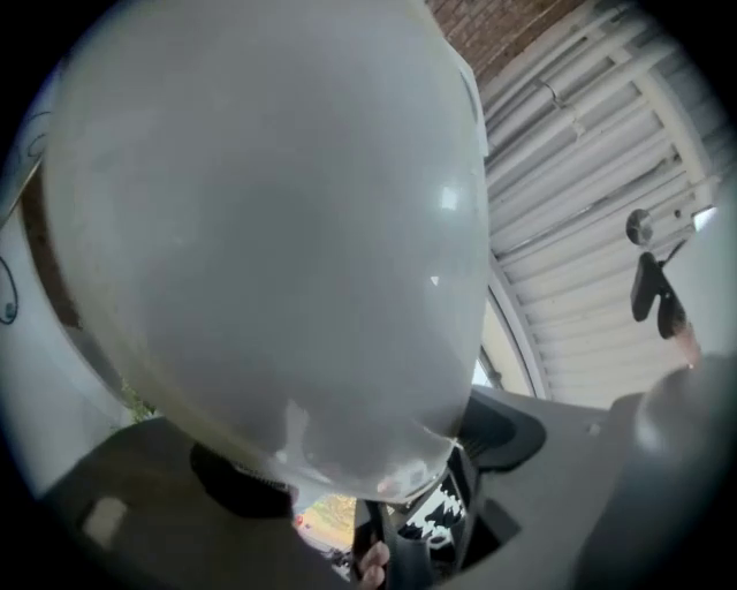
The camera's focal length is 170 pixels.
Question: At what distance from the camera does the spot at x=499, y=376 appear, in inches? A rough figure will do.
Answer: 57 inches

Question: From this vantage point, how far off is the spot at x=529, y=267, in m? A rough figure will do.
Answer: 1.15 metres

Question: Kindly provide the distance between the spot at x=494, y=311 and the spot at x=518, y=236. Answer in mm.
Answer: 652 millimetres

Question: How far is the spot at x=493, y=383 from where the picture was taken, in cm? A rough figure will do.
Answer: 141 centimetres

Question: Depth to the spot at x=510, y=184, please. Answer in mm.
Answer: 967 millimetres

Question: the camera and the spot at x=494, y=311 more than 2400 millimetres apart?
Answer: no

